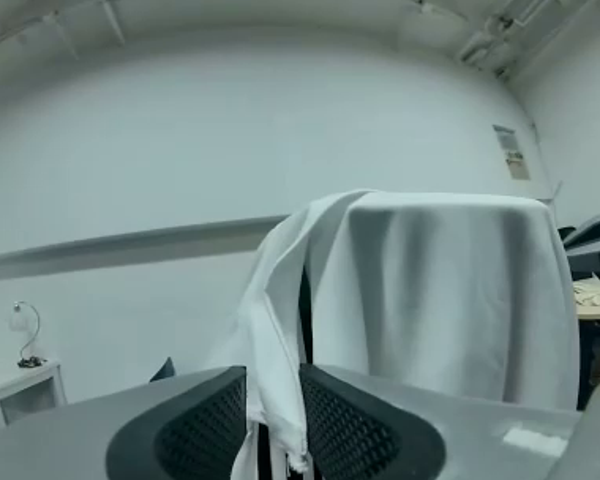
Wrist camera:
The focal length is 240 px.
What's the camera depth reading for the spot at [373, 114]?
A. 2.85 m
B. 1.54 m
B. 1.54 m
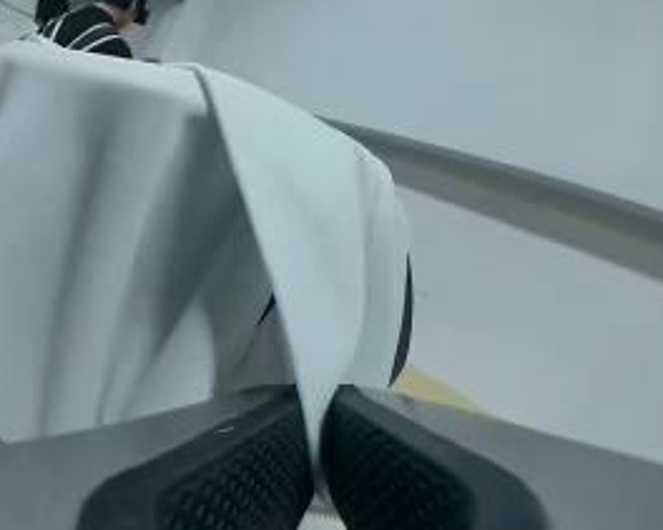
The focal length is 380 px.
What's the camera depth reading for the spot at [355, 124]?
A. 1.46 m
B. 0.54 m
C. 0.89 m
A. 1.46 m
